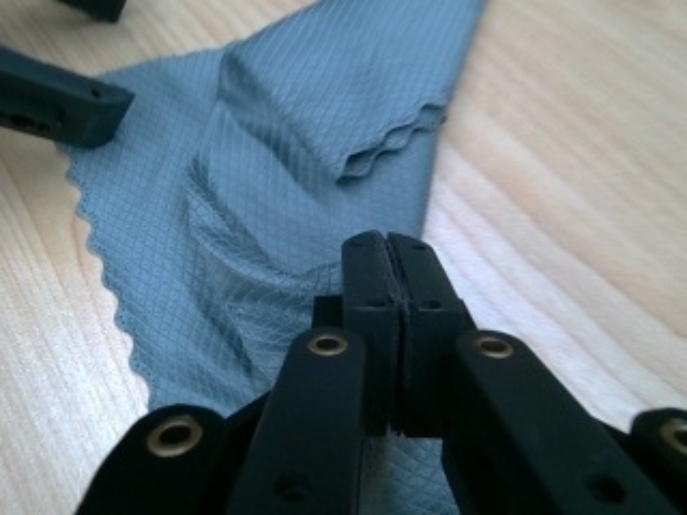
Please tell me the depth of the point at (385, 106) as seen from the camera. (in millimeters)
147 millimeters.
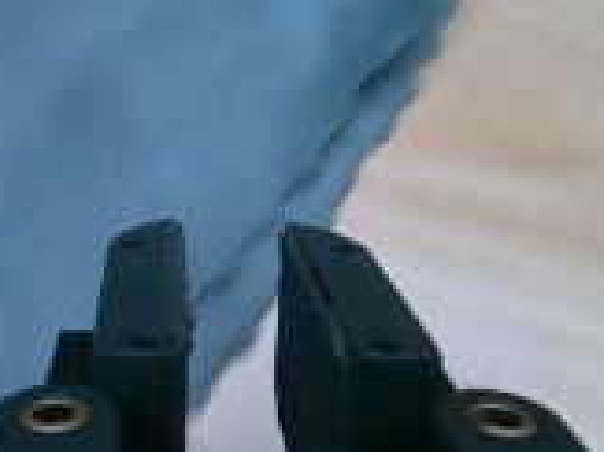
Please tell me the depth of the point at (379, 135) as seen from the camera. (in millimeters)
168 millimeters.
